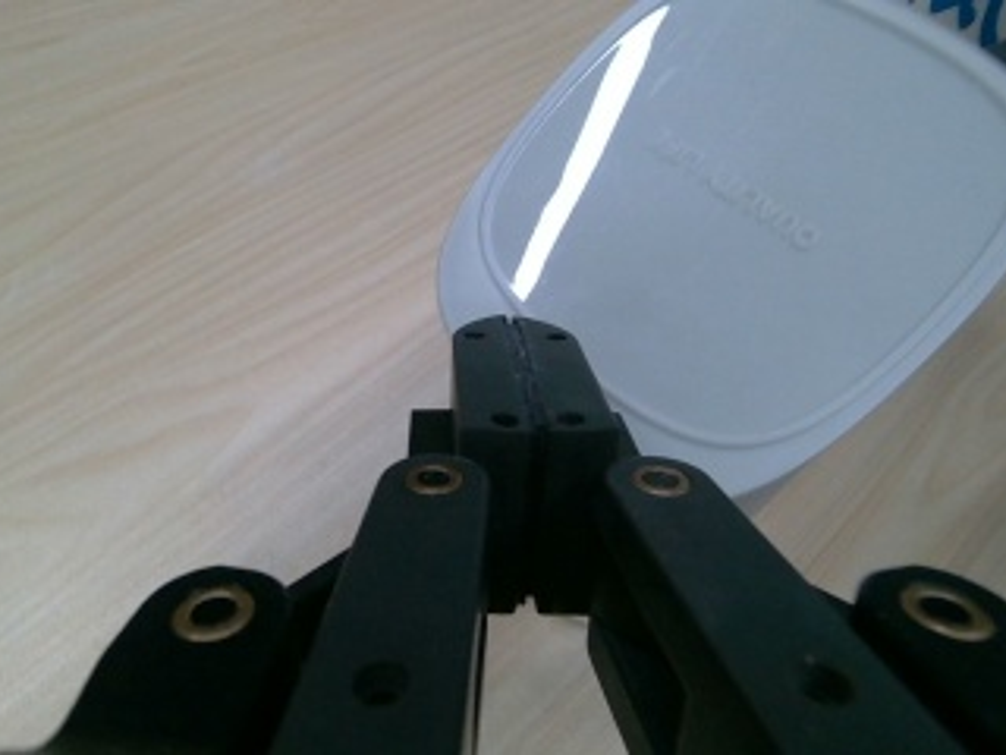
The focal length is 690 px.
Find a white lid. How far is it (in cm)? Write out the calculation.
Pixel: (756, 209)
Edge pixels: (556, 84), (945, 339)
Span in pixels = √((945 − 556)² + (339 − 84)²) = 465 px
Actual span ≈ 8.8 cm
Distance from the camera = focal length × actual span ÷ span in pixels = 690 × 8.8 ÷ 465 = 13.1 cm
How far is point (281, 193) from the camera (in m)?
0.292
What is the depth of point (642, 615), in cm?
6.8
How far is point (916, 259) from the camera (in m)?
0.121
